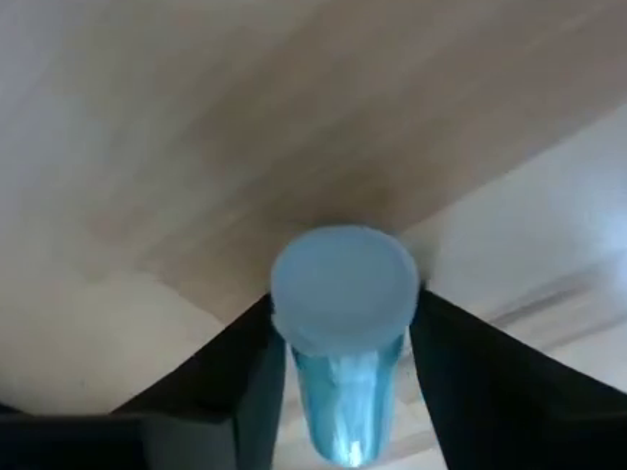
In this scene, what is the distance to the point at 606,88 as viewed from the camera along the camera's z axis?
73mm

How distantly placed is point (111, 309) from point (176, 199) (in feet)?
0.129

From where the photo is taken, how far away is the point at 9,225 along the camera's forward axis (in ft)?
0.304

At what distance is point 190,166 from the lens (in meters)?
0.083

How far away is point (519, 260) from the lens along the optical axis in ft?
0.319

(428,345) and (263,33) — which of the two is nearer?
(263,33)

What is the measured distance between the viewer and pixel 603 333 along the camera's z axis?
0.113 metres

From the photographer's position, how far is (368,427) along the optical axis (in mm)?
102

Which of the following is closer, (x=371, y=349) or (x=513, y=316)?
(x=371, y=349)

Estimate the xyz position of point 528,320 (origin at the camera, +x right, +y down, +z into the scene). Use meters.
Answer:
(0.051, 0.020, 0.110)

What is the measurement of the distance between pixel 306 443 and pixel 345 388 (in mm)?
70

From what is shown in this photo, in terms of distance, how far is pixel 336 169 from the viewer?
0.083 metres

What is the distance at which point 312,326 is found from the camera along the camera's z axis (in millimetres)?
82

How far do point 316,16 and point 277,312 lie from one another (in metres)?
0.049

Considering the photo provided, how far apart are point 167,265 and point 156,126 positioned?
0.108 feet

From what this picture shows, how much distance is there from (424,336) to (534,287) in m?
0.029

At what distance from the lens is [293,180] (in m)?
0.085

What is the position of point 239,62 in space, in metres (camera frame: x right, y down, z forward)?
(-0.011, -0.026, 0.071)

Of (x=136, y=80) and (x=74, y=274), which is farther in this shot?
(x=74, y=274)

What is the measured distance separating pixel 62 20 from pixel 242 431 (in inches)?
2.52

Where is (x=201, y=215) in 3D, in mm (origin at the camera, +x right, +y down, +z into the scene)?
(-22, -4, 90)
